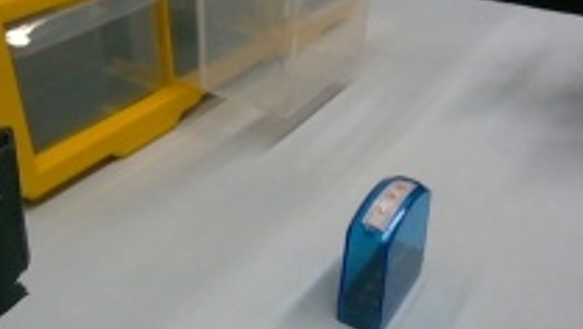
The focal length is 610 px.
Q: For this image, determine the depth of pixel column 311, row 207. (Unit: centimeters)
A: 35.2 cm
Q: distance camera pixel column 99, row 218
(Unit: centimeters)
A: 33.8 cm
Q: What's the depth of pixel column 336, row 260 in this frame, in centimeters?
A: 31.5 cm
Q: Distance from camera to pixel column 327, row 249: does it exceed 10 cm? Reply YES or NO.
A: YES
